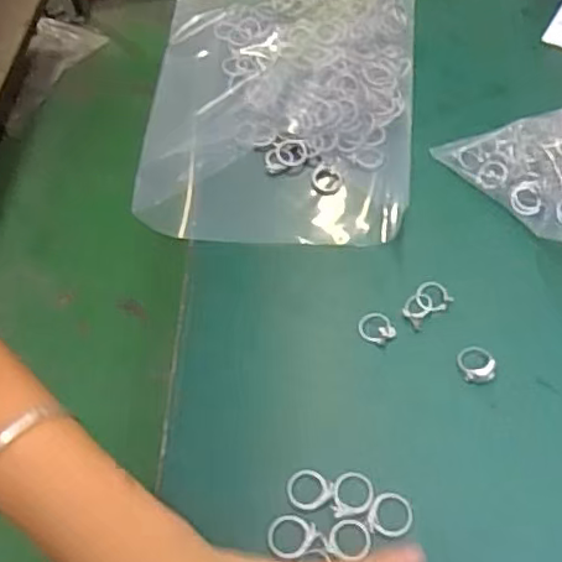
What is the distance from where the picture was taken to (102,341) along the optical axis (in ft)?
4.31

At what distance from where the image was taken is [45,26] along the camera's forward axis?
1829mm

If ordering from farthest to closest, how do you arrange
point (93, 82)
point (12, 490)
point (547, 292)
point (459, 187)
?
point (93, 82), point (459, 187), point (547, 292), point (12, 490)

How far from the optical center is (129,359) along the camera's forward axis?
1.31 meters

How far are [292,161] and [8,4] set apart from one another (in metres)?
1.26

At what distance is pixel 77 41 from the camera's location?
5.782 ft

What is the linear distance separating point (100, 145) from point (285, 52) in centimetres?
111.2

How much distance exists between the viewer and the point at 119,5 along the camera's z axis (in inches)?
69.43

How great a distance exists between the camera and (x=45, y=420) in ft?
1.23

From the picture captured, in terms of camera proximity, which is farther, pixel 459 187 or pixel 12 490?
pixel 459 187

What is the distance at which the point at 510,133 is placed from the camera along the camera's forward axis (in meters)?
0.51

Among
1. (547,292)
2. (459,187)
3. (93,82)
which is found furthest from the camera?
(93,82)

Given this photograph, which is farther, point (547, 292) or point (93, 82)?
point (93, 82)

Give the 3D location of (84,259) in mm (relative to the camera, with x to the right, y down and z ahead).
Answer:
(-380, -47, 1372)

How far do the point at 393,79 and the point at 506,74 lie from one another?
0.11 m

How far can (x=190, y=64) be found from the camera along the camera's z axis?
1.899ft

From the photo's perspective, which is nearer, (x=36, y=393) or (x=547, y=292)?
(x=36, y=393)

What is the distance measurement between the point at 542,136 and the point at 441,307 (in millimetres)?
162

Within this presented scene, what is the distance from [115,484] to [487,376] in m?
0.22

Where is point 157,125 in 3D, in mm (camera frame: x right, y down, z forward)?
(-93, -118, 519)

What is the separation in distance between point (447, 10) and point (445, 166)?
0.684 ft

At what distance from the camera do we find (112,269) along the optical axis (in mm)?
1349

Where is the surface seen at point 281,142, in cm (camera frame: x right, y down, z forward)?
(0.0, -10.8, 53.2)
